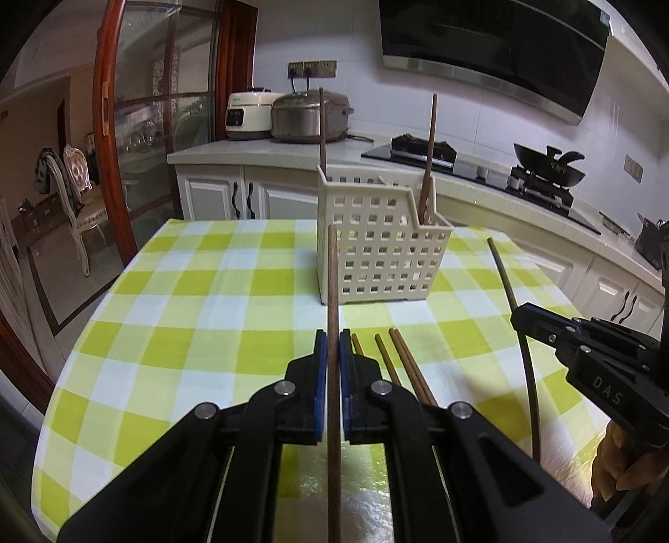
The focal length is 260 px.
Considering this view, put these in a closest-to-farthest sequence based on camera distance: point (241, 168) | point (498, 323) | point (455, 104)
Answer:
1. point (498, 323)
2. point (241, 168)
3. point (455, 104)

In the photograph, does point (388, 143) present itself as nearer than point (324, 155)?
No

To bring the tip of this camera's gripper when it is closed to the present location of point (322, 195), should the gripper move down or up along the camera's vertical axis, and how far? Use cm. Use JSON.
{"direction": "up", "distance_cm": 11.1}

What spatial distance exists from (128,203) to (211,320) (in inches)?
38.67

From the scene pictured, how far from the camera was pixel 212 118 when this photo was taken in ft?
3.629

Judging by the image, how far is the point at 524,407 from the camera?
0.623ft

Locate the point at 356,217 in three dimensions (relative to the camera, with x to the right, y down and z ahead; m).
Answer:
(0.022, -0.056, 0.245)

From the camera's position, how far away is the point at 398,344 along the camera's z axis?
26.1cm

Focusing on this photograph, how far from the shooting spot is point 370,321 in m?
0.289

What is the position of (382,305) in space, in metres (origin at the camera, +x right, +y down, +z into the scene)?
(0.061, 0.038, 0.313)

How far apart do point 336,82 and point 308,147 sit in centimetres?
53.4

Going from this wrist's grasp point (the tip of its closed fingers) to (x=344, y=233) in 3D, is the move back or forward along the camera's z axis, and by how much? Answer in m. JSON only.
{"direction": "forward", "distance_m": 0.119}

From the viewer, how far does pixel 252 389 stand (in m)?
0.208

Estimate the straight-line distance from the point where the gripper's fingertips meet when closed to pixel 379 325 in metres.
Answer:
0.165

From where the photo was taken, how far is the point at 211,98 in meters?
1.034

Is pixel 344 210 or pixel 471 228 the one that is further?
pixel 471 228

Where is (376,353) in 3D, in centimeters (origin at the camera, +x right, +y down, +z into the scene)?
(4.4, 8.0, 25.4)

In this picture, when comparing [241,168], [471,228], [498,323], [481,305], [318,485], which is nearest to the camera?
[318,485]

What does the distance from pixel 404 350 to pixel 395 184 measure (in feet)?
0.656

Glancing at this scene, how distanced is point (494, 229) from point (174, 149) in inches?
52.92

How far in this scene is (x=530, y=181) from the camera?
0.614 meters

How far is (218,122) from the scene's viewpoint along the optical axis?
111.4cm

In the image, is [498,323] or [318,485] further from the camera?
[498,323]

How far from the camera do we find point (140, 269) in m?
0.334

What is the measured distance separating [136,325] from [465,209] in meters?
0.690

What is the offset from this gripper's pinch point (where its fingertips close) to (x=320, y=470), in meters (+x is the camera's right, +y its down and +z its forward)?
(-0.009, 0.113, 0.024)

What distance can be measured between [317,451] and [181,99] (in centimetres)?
140.6
